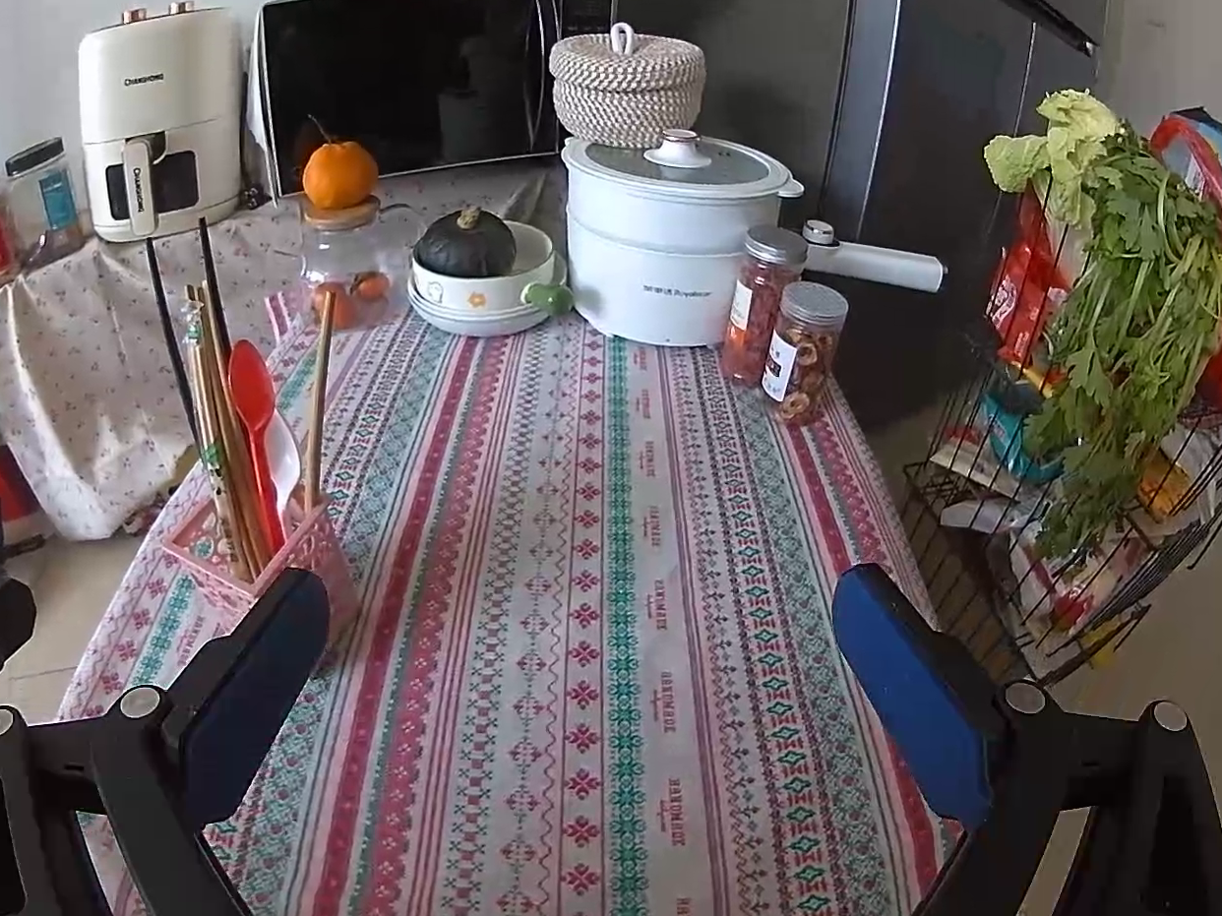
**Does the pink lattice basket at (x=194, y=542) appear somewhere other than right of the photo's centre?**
Yes.

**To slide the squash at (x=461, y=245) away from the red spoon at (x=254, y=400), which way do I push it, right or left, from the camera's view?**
Right.

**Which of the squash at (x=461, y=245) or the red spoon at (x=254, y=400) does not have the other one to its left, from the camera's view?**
The red spoon.

